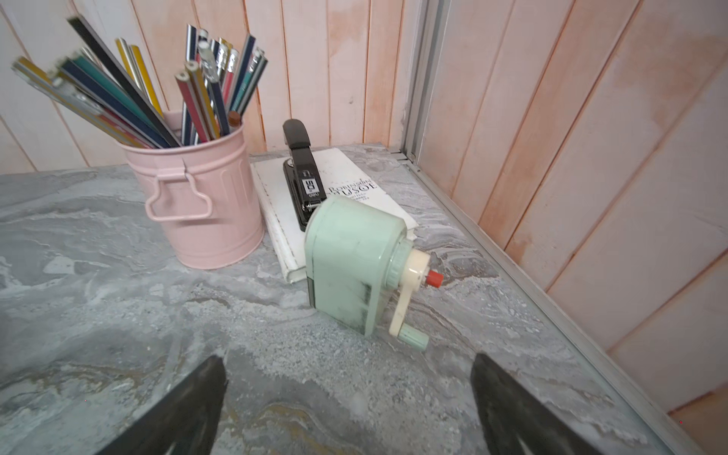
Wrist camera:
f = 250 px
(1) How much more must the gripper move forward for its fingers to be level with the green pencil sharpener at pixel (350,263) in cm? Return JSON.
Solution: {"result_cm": 7}
